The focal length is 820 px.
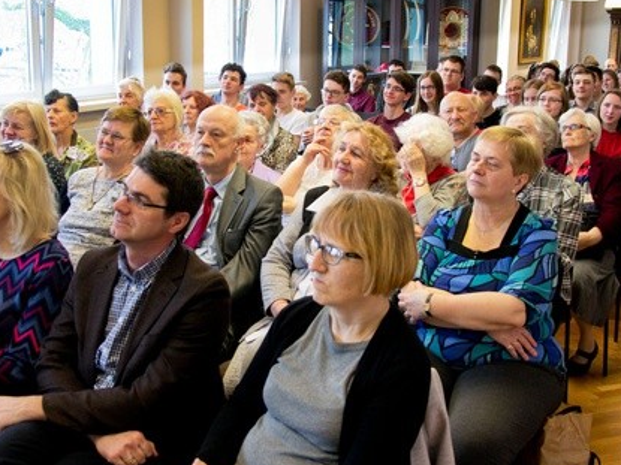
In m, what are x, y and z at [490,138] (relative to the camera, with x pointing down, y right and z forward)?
(-0.31, 0.58, 2.68)

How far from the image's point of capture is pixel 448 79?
7.01 meters

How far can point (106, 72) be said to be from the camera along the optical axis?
27.8 feet

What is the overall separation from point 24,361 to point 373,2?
9335 mm

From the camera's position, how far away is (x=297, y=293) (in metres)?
2.96

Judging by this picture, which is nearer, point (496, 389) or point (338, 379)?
point (338, 379)

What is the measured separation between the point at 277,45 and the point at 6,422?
949 cm

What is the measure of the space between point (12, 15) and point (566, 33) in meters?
13.5

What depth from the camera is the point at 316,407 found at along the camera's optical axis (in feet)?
6.23

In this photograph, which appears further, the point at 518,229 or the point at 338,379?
the point at 518,229

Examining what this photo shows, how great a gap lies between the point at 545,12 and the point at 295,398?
1482 cm

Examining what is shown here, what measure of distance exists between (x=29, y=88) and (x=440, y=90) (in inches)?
150

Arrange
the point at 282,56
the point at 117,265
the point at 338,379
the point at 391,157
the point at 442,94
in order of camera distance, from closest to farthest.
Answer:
the point at 338,379 < the point at 117,265 < the point at 391,157 < the point at 442,94 < the point at 282,56

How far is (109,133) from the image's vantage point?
354cm

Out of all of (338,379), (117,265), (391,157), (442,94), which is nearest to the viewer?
(338,379)

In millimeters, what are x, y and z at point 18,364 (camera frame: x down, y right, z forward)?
(385, -853, 2372)

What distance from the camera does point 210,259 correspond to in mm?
3245

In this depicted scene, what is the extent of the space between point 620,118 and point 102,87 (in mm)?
5204

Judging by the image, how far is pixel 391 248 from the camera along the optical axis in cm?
192

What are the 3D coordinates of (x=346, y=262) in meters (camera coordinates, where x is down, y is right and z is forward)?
(0.07, 0.08, 1.89)

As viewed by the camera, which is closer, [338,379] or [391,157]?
[338,379]

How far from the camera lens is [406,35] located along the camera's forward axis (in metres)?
10.8

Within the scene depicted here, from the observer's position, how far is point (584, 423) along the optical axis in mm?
2470
